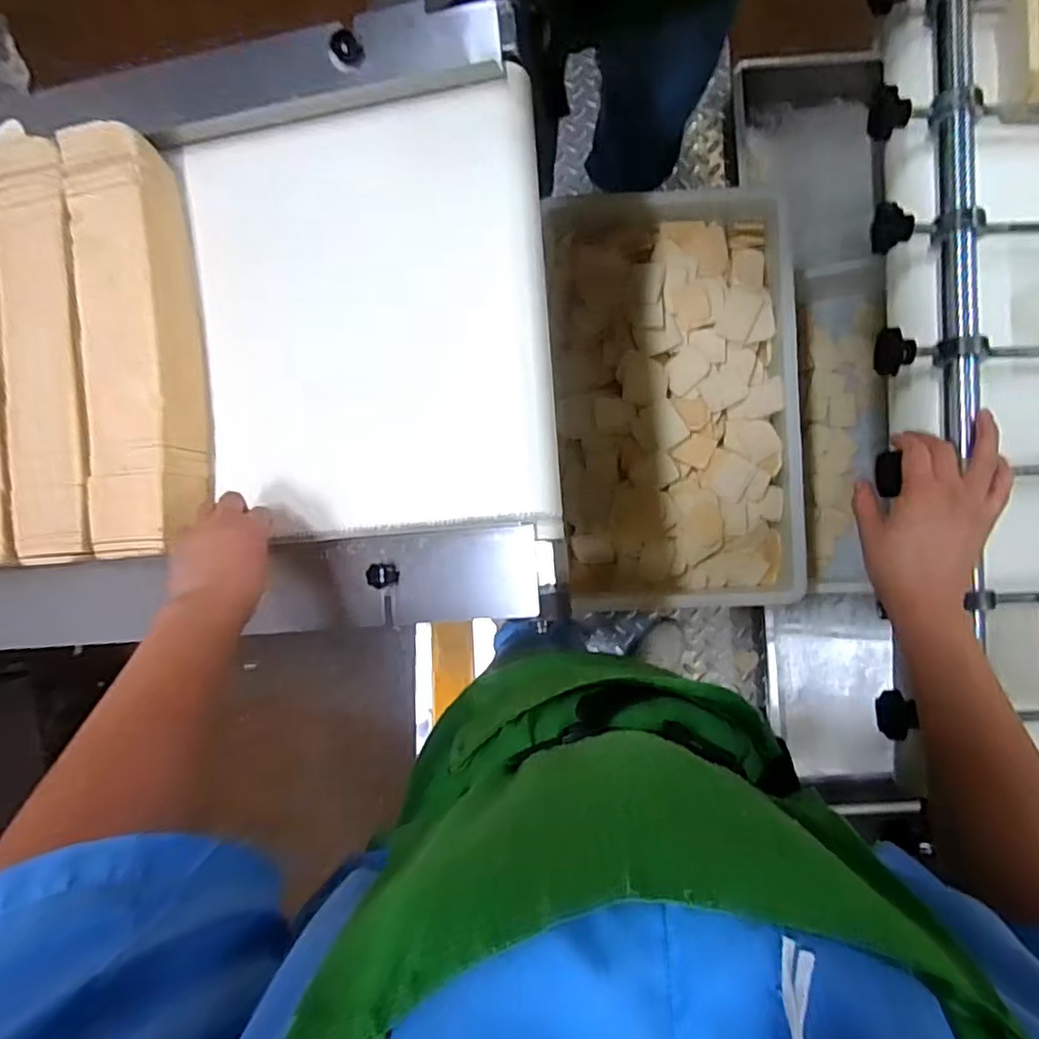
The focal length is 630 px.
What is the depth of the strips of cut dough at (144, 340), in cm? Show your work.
Endpoints: (122, 124), (158, 553)
Real span: about 39.4 cm
Span in the image = sqrt((158 - 122)^2 + (553 - 124)^2) = 431 px
Distance = focal length * real span / span in the image = 630 * 39.4 / 431 = 57.6 cm
